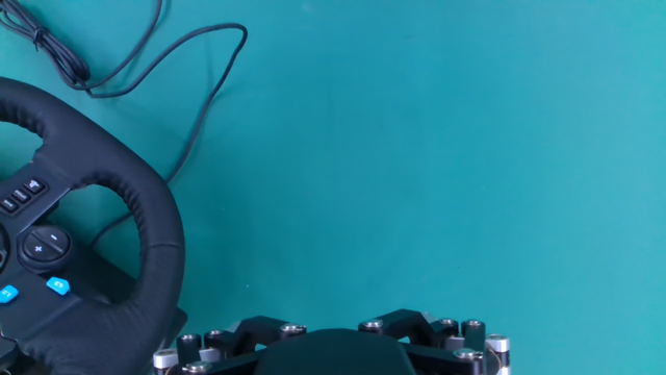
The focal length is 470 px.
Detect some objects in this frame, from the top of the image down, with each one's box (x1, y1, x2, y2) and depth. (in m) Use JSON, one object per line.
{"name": "black cable", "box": [0, 0, 248, 248], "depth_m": 0.422}
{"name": "black gaming steering wheel", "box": [0, 78, 184, 375], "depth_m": 0.282}

